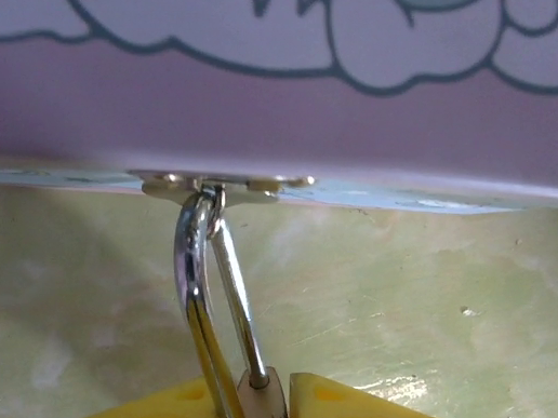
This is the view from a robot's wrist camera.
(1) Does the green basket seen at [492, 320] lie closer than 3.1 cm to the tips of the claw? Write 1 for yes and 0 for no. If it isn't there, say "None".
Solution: None
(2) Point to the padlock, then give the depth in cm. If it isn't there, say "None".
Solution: [262, 414], 8.0 cm
